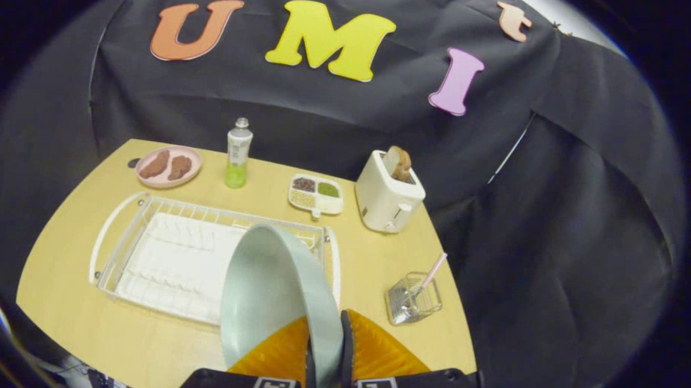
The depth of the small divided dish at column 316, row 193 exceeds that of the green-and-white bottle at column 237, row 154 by 152 mm.
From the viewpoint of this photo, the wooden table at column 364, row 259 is 580 mm away.
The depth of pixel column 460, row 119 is 817 mm.
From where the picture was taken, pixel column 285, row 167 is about 820 mm away.
